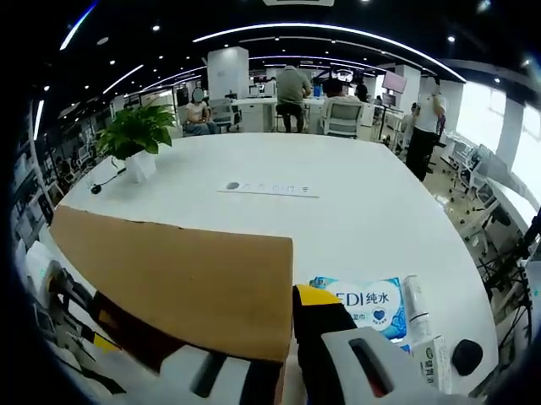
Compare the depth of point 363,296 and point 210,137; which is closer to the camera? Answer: point 363,296
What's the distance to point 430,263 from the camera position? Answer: approx. 0.3 m
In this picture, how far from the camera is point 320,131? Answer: approx. 2.5 m
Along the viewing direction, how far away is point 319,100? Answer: approx. 2.6 m
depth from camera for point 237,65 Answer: approx. 3.8 m
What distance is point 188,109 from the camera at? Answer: approx. 2.2 m
